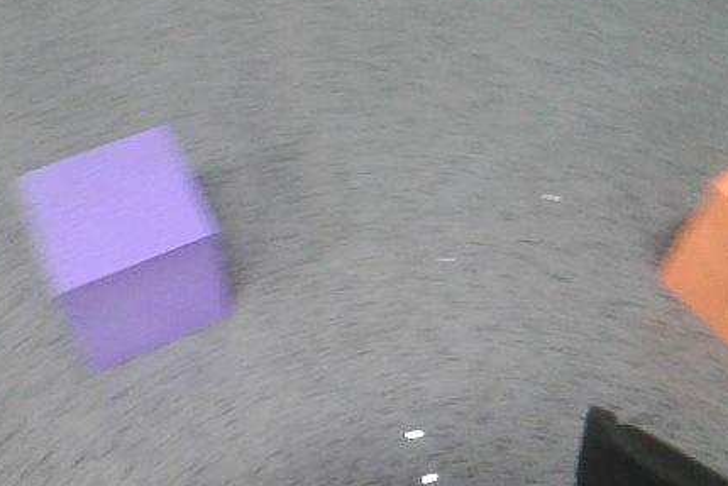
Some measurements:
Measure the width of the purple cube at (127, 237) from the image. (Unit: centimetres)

6.4 centimetres

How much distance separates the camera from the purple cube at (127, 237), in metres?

0.308 metres

